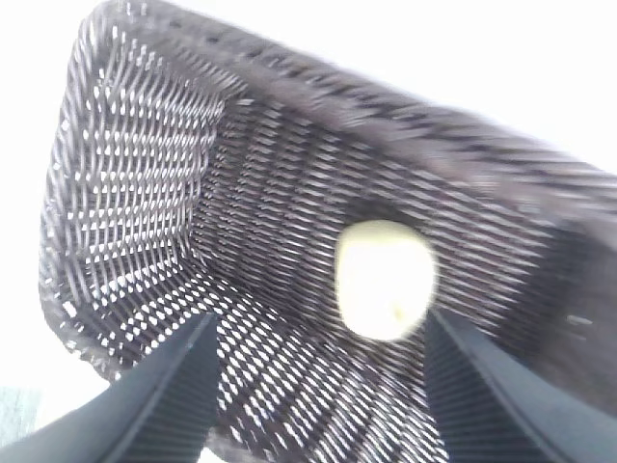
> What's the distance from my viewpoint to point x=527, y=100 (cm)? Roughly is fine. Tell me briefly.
Approximately 24 cm.
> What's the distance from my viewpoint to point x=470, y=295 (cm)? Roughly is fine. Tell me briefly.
Approximately 26 cm.
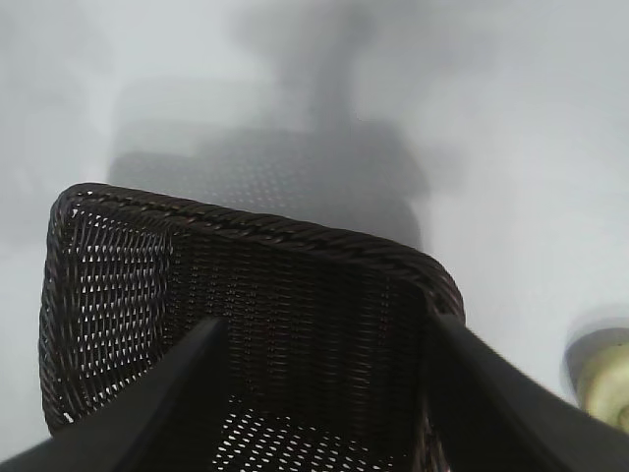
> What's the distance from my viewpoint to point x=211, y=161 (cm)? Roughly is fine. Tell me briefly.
Approximately 42 cm.
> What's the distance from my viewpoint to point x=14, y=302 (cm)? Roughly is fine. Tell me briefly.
Approximately 53 cm.
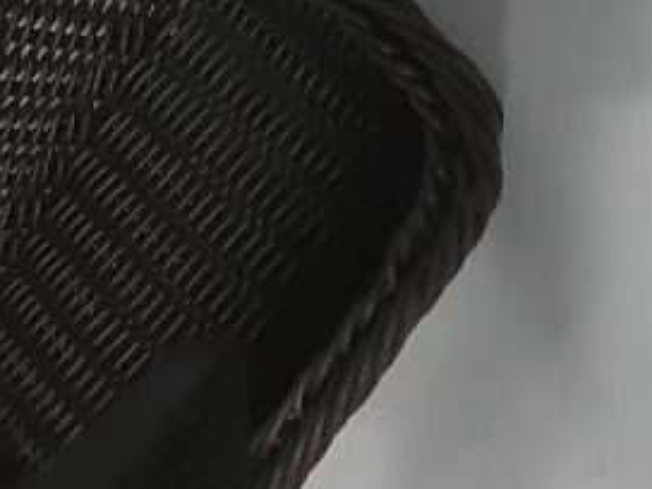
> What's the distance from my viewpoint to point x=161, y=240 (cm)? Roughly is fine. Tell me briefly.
Approximately 44 cm.
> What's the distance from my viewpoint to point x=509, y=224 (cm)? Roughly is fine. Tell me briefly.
Approximately 37 cm.
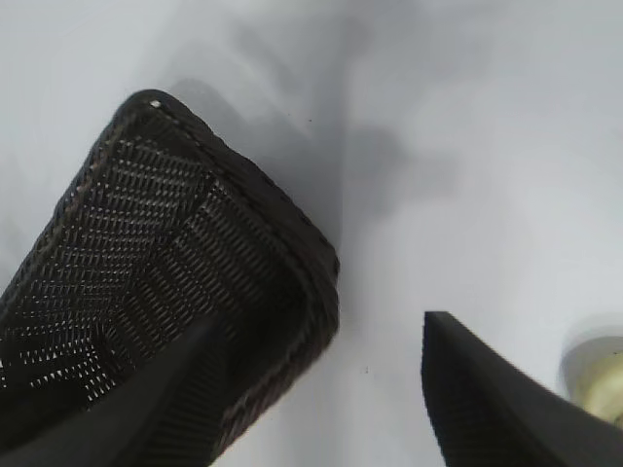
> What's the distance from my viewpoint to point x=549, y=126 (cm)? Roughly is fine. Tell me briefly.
Approximately 32 cm.
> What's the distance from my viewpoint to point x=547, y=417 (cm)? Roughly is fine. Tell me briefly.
Approximately 8 cm.
